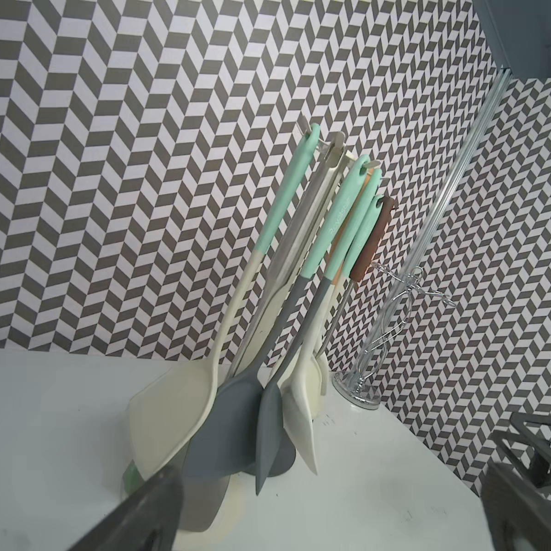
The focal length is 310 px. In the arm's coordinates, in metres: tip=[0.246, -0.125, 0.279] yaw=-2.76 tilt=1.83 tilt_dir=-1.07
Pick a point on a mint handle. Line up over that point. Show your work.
Mint handle: at (337, 221)
Where the gripper would land: below the picture
Gap right in the picture ≈ -0.016 m
Gap up in the picture ≈ 0.205 m
Picture right, in the arm's axes = (cos(yaw), sin(yaw)) = (cos(-2.76), sin(-2.76)) = (-0.928, -0.372)
Picture up, in the arm's axes = (-sin(yaw), cos(yaw)) = (0.372, -0.928)
Move = gap right * picture right + gap up * picture up = -0.016 * (-0.928, -0.372) + 0.205 * (0.372, -0.928) = (0.091, -0.184) m
Goal = tip + move = (0.246, -0.125) + (0.091, -0.184) = (0.337, -0.309) m
Length of the move = sqrt(0.091^2 + (-0.184)^2) = 0.205 m
Lined up before the move (within 0.02 m)? 0.205 >= 0.02, so no
